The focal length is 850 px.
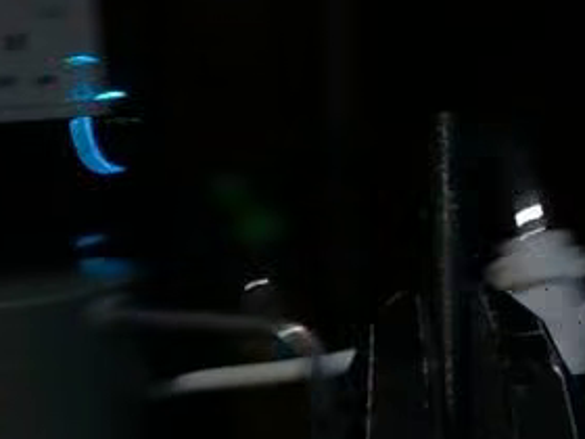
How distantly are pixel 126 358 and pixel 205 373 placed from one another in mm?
44

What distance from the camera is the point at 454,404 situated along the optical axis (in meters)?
0.083

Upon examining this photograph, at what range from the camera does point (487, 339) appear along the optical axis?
0.284 feet

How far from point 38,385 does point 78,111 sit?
16.6 cm

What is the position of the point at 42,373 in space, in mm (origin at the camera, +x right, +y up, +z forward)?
(-106, -66, 379)

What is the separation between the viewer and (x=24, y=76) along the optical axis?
1.545 ft

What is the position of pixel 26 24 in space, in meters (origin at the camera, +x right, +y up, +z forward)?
(-0.140, 0.104, 0.469)

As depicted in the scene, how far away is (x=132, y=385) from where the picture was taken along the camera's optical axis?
42.1 cm

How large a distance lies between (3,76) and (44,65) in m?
0.022

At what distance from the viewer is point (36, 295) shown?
378 millimetres

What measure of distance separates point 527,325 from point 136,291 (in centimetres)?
32.7

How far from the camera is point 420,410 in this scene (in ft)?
0.264

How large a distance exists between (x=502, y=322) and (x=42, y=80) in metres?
0.424

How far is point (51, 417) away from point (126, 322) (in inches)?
2.01

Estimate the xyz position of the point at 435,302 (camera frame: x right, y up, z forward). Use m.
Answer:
(0.016, -0.009, 0.093)

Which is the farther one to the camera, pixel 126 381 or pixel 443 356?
pixel 126 381

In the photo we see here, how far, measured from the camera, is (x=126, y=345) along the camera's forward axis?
1.347 feet

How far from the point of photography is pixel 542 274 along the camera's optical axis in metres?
0.333

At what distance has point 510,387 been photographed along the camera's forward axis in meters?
0.080
